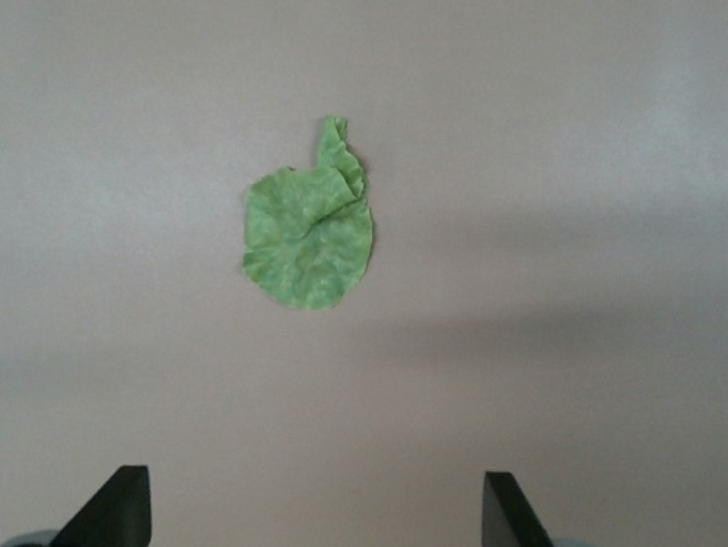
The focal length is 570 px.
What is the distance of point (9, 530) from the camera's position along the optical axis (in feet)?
1.577

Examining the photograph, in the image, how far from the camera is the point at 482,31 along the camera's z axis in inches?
17.20

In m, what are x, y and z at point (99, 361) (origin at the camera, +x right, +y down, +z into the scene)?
(-0.221, 0.073, 0.465)

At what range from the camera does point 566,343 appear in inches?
18.23

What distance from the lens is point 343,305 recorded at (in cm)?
46.0

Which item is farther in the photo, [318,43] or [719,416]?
[719,416]

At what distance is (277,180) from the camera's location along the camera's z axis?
17.52 inches

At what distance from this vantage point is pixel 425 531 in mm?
480

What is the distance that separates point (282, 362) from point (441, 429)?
14.4 centimetres

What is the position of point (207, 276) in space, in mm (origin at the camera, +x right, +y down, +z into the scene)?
(-127, 3, 457)

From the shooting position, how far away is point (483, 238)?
17.88 inches

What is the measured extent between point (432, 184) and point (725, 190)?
232 mm

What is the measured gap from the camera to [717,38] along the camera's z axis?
17.22 inches

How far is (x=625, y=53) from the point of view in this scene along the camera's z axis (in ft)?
1.439

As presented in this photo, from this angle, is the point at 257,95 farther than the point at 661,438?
No

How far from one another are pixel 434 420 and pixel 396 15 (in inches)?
12.76

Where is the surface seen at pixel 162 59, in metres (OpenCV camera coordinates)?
(-0.157, -0.167, 0.439)

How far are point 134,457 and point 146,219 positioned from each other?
203 millimetres

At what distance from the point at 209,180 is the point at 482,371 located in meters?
0.270

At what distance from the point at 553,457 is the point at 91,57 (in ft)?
1.623
